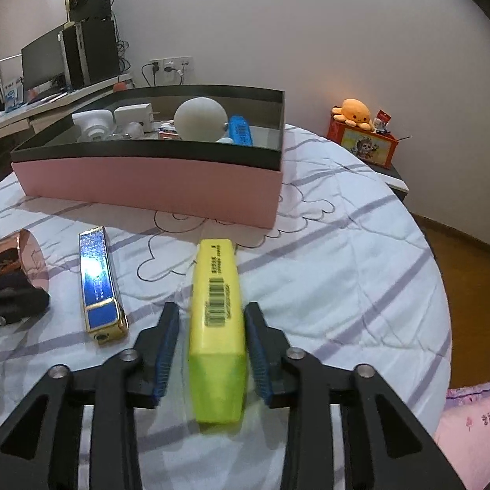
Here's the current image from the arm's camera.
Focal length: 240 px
Query: Suppose two copies of the box @ 374,148 slid sideways at the same speed in opposite directions. Which way, left or right, is the one that exits the photo first going?
Result: right
Query: Would the box @ 374,148 be on the right or left hand side of a person looking over the camera's shoulder?
Result: right
